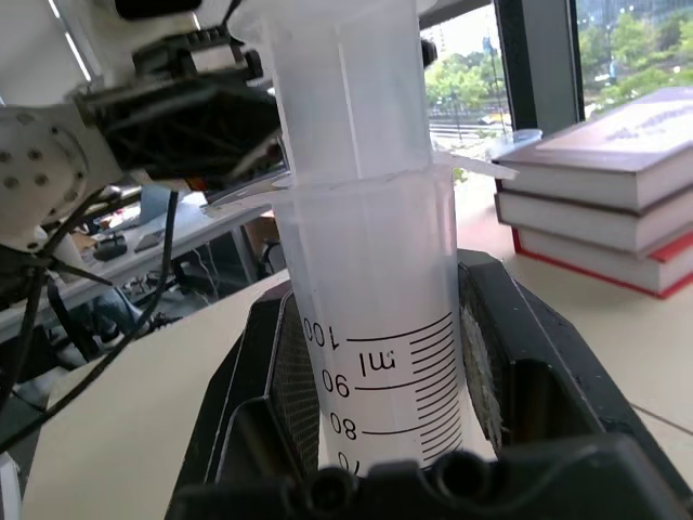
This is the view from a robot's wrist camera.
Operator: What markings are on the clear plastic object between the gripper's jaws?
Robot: Black measuring lines and upside-down numbers
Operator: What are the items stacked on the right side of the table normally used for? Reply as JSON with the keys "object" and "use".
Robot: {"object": "books", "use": "reading"}
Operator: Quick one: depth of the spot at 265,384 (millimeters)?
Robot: 64 mm
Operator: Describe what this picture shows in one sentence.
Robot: A black gripper holds a large, translucent plastic syringe upright above a pale table, with a stack of books and windows to the right and a robot arm and a cluttered desk to the left.
